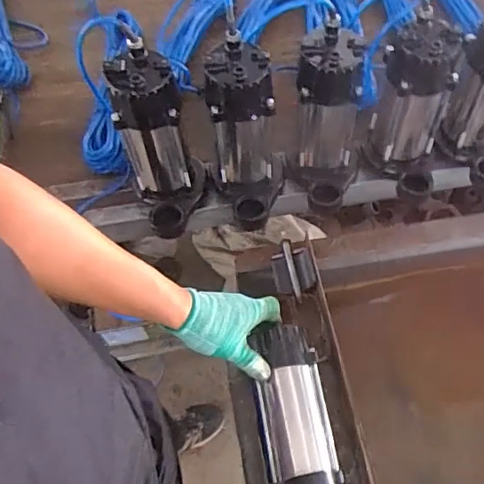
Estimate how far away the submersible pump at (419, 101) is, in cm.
77.5
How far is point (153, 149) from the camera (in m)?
0.683
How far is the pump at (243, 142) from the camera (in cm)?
75.3
